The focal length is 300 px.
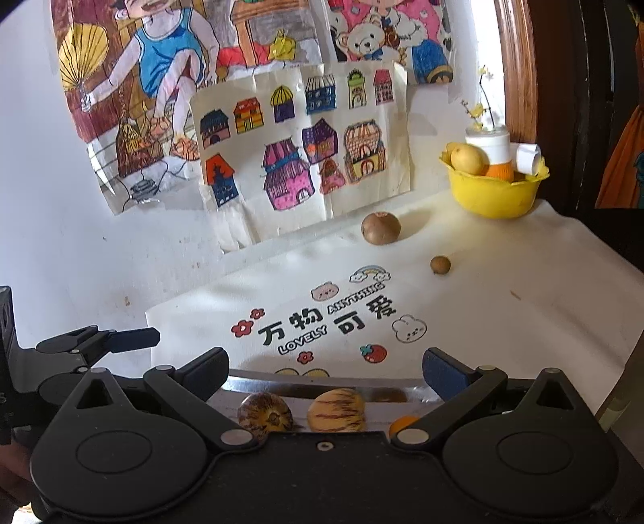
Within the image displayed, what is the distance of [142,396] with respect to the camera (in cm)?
7.1

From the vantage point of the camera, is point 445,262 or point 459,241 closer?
point 445,262

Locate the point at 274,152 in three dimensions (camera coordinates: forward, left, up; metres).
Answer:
(0.421, 0.076, 0.187)

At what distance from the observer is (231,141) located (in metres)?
0.383

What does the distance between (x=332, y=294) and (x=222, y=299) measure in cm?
17.1

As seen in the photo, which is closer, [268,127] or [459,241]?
[268,127]

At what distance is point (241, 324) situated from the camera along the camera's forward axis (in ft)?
1.319

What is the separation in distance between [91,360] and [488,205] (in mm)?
568

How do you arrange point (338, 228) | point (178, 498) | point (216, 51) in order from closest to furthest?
point (178, 498)
point (216, 51)
point (338, 228)

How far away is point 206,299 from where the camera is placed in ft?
1.486

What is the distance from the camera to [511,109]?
44.8 cm

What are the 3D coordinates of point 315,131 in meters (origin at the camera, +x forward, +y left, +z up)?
(0.421, 0.015, 0.223)

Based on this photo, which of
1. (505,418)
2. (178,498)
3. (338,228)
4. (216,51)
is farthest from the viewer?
(338,228)

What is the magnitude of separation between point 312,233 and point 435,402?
34.8 centimetres

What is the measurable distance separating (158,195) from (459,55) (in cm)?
60.6

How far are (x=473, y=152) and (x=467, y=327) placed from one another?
0.274m

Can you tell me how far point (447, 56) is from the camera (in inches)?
16.79

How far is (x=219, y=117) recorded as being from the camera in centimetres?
35.2

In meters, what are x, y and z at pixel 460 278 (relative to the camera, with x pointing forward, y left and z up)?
(0.392, -0.188, -0.001)

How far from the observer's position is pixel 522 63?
0.362 meters

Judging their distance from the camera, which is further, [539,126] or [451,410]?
[539,126]

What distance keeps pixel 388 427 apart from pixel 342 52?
0.505 meters

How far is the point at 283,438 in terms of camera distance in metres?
0.057
